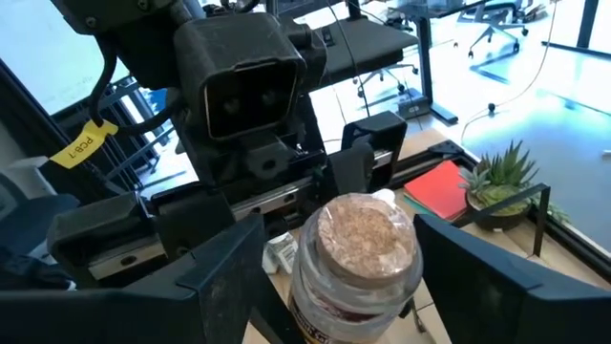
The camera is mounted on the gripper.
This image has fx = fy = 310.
- At what distance from the camera does the cork-topped jar appear? Reply in plain English.
- 3.4 inches, roughly.
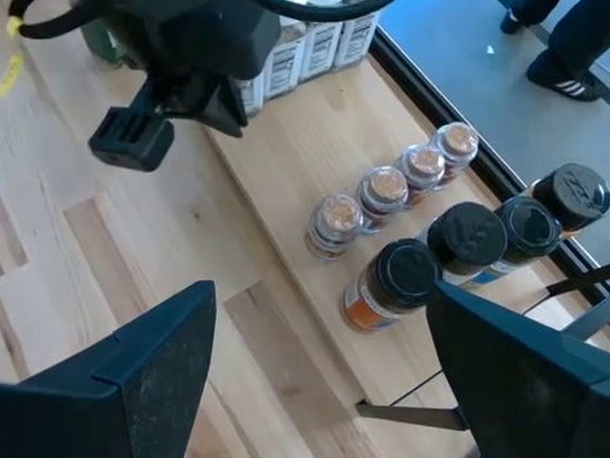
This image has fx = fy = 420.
- At what distance from the camera does the cap located at (571, 191) appear? Reply in plain English.
- 11.4 inches, roughly.
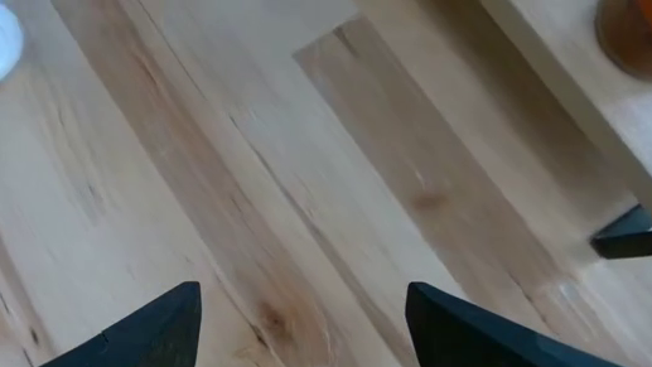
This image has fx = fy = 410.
- At what distance from the camera does the orange-labelled spice jar appear? Reply in plain English.
- 5.8 inches, roughly.
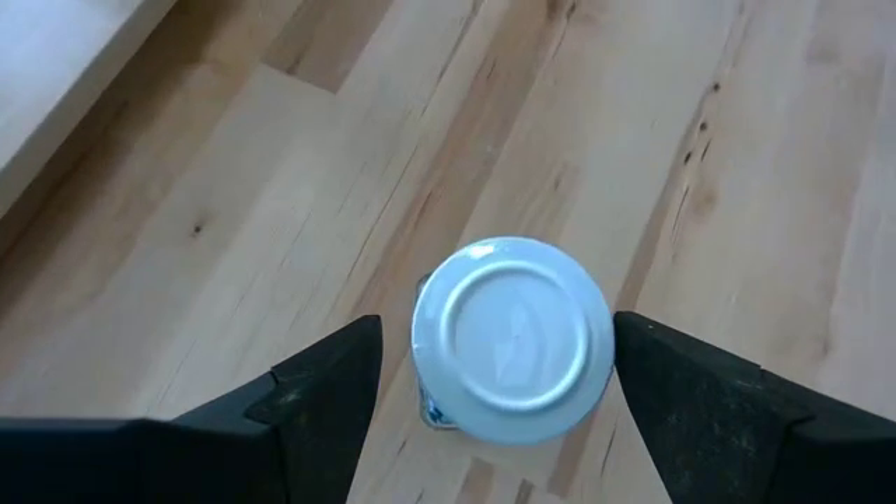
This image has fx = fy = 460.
- At what distance from the camera does the white lid appear? Reply in plain English.
- 3.8 inches, roughly.
